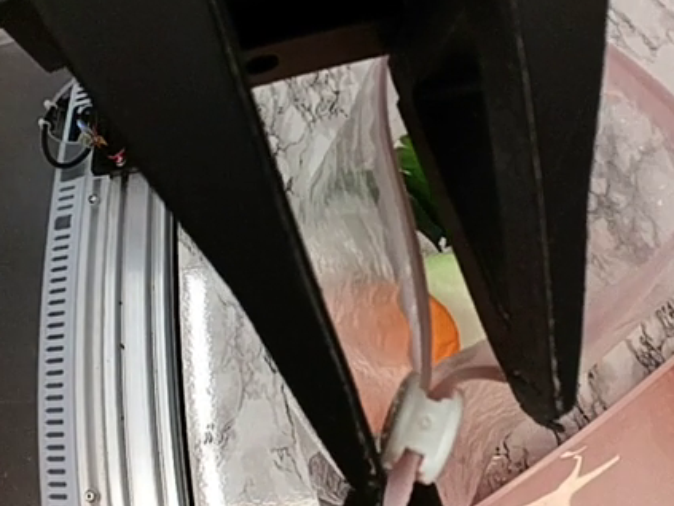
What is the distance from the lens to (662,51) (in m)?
0.537

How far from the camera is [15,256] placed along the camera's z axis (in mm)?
484

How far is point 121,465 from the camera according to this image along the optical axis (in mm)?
397

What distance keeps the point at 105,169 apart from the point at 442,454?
0.505m

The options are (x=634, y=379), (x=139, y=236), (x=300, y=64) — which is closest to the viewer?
(x=300, y=64)

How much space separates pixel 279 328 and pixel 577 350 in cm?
4.1

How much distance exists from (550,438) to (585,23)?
1.289 ft

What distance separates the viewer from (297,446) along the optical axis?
39.8cm

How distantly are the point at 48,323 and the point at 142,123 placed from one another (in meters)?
0.472

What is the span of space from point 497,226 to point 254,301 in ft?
0.156

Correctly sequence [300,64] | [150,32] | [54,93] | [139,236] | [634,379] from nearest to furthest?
[150,32]
[300,64]
[634,379]
[139,236]
[54,93]

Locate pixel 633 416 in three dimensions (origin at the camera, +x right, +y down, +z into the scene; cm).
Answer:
(23.1, 13.5, 38.1)

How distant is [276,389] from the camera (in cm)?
41.6

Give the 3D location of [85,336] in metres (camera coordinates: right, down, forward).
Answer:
(-0.219, 0.076, 0.445)

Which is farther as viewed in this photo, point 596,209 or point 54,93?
point 54,93

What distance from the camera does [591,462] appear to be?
37.1cm

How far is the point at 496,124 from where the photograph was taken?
66 millimetres

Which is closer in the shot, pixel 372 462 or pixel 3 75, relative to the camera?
pixel 372 462

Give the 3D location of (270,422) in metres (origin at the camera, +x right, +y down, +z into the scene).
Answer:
(-0.052, 0.130, 0.407)

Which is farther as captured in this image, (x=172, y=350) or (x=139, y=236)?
(x=139, y=236)

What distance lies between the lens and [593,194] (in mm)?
467

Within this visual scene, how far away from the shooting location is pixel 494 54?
0.061m

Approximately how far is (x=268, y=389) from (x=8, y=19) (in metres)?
0.374
